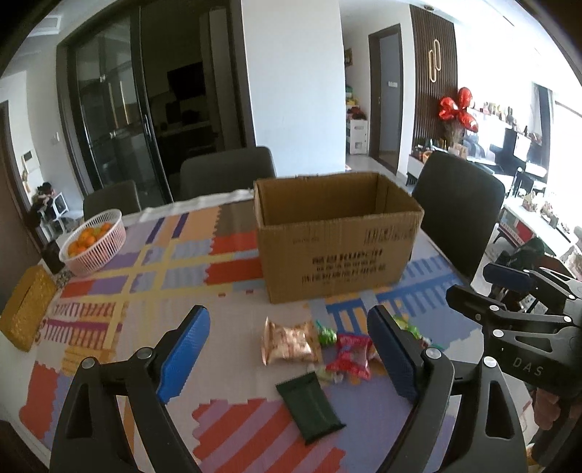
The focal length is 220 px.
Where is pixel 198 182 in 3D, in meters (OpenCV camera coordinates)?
(-0.338, -0.246, 0.774)

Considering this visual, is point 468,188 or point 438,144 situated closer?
point 468,188

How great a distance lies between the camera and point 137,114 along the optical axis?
1112mm

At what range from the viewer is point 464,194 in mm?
581

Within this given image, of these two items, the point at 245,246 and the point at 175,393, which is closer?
the point at 175,393

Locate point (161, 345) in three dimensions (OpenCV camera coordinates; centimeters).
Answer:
(-5.2, 4.0, 7.4)

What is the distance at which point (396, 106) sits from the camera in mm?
2612

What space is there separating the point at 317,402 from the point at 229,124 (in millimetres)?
1606

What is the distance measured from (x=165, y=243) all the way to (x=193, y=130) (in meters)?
2.998

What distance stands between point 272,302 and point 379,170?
300.9 cm

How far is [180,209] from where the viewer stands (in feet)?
2.145

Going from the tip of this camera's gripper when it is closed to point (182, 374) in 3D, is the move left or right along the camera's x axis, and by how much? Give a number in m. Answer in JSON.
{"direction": "left", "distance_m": 0.043}

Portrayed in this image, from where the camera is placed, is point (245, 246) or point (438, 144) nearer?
point (245, 246)

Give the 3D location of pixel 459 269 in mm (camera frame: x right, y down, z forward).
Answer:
(616, 79, 628)

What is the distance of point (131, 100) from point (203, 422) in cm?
180.9

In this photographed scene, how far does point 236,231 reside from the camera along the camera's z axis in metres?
0.524

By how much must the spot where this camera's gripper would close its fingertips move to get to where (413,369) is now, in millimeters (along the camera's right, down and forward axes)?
(42, 6, -72)

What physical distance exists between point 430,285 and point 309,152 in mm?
1253

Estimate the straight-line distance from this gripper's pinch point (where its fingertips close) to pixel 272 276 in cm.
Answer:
17.7

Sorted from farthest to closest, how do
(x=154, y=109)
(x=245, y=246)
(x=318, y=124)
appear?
(x=154, y=109)
(x=318, y=124)
(x=245, y=246)

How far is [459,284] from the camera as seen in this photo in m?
0.337

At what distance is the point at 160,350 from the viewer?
0.071 meters

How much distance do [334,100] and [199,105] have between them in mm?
2508

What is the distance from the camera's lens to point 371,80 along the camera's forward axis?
8.273 feet

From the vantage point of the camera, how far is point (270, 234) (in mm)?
261

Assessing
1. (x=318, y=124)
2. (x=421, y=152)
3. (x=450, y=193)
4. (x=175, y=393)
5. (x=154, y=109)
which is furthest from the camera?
(x=154, y=109)

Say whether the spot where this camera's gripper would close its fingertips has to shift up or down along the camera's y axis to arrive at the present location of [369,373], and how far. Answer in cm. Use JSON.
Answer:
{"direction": "down", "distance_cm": 11.6}
